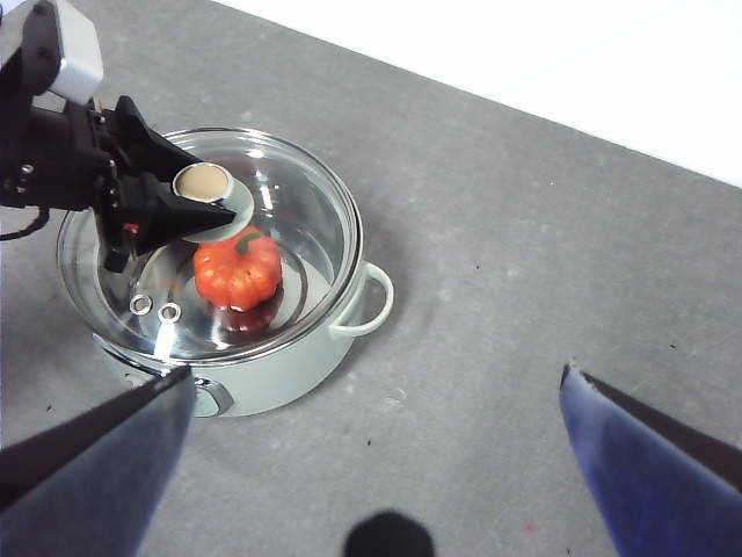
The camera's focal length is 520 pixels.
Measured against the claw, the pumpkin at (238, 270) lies left.
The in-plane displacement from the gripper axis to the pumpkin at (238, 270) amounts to 0.12 m left and 0.09 m down.
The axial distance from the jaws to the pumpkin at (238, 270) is 0.31 m.
